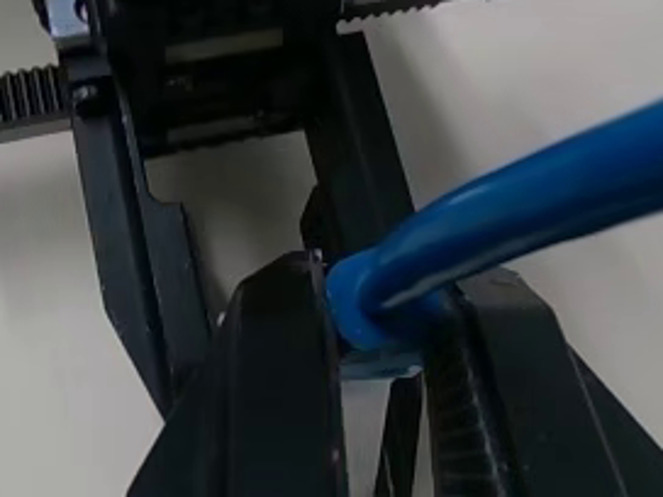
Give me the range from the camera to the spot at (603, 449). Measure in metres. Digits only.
0.069
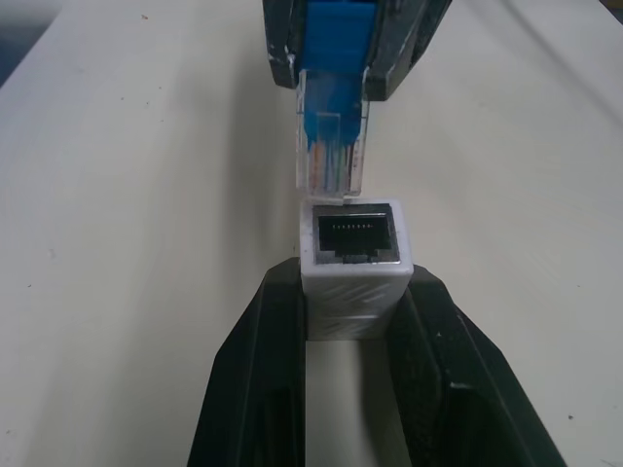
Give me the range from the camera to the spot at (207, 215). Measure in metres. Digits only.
0.115
